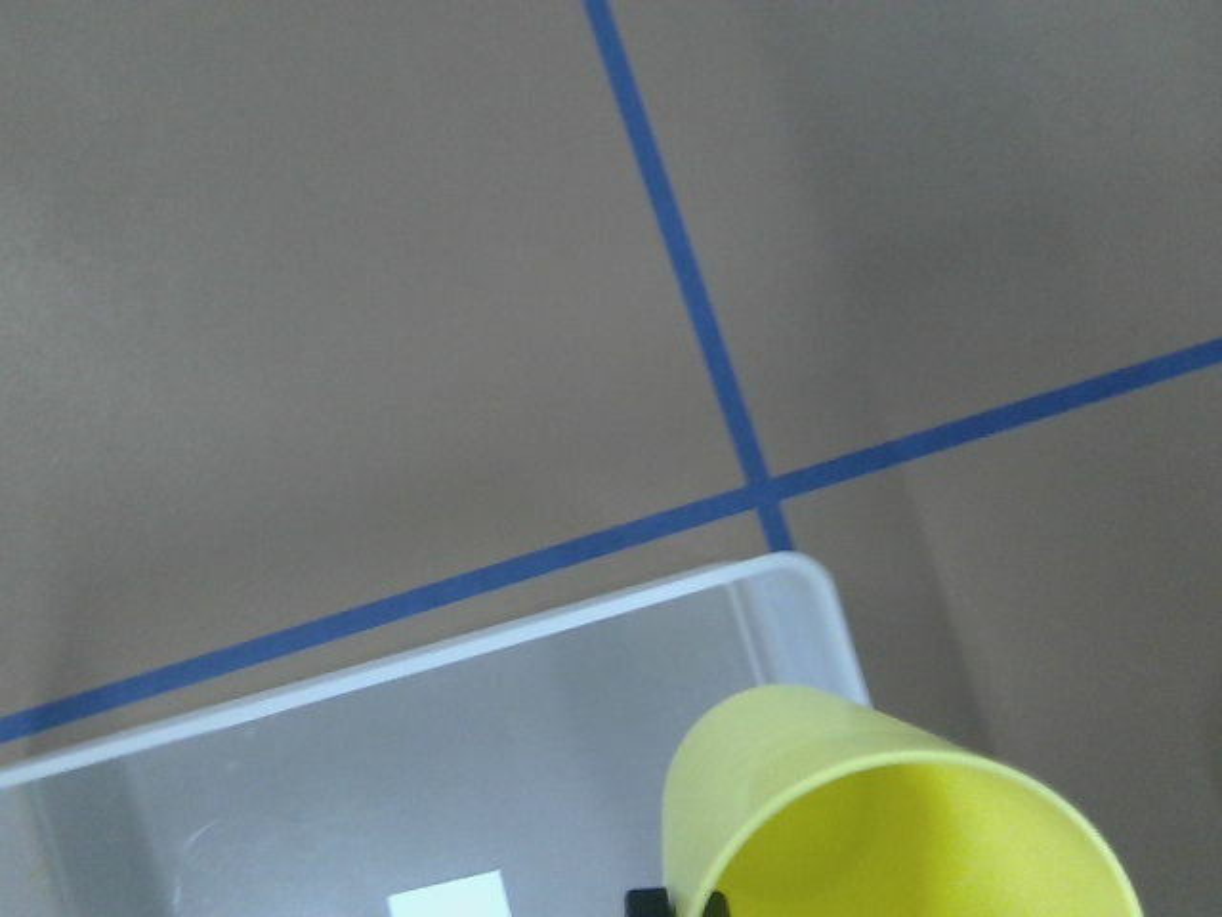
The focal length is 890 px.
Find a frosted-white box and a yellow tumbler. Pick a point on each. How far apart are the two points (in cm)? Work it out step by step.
Frosted-white box: pixel (382, 746), depth: about 35.1 cm
Yellow tumbler: pixel (900, 822), depth: about 22.3 cm
Offset in the image plane: about 16.4 cm
Depth offset = 35.1 - 22.3 = 12.8 cm
Total distance = sqrt(offset in the image plane^2 + depth offset^2) = sqrt(16.4^2 + 12.8^2) = 20.8 cm
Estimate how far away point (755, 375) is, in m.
0.360
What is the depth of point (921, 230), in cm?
36.4
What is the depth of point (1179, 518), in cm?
36.1
